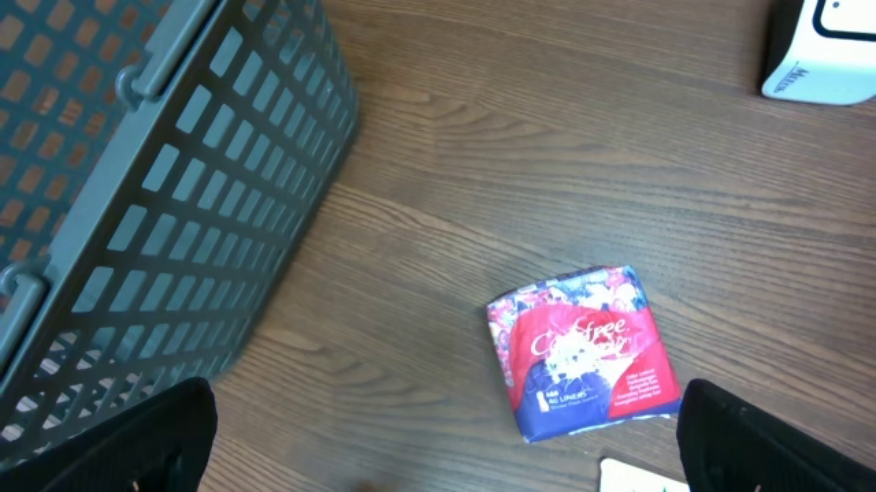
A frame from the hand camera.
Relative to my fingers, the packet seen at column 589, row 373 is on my right.
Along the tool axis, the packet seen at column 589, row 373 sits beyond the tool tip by 20 cm.
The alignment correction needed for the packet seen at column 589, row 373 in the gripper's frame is 12 cm right and 17 cm down.
